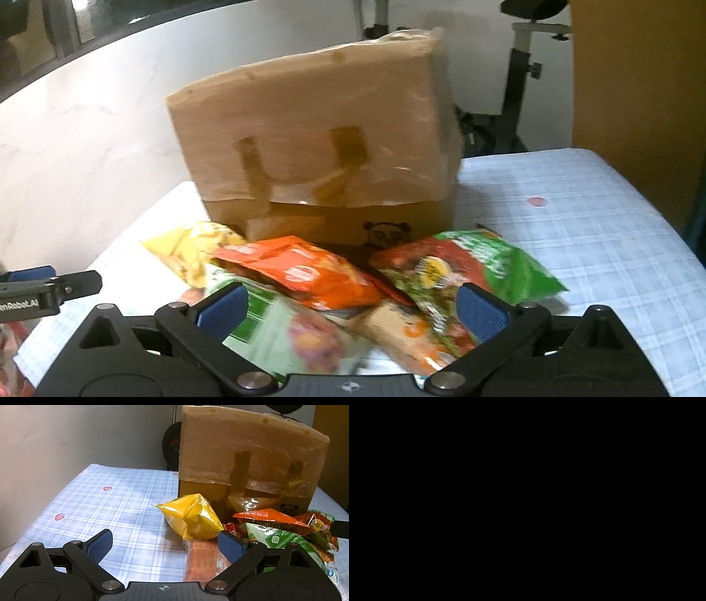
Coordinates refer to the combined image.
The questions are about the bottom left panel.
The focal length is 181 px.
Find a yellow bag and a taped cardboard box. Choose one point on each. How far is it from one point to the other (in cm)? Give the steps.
Yellow bag: pixel (193, 519), depth ≈ 27.0 cm
Taped cardboard box: pixel (248, 456), depth ≈ 28.6 cm
Gap across the image ≈ 14.5 cm
Depth gap = 28.6 − 27.0 = 1.6 cm
Straight-line distance = √(gap across the image² + depth gap²) = √(14.5² + 1.6²) = 14.6 cm
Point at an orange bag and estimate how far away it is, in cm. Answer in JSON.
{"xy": [268, 519], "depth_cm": 23.0}
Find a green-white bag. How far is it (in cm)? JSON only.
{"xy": [282, 538], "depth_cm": 19.6}
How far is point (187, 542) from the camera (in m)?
0.279
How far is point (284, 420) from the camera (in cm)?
24.1
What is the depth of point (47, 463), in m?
0.898
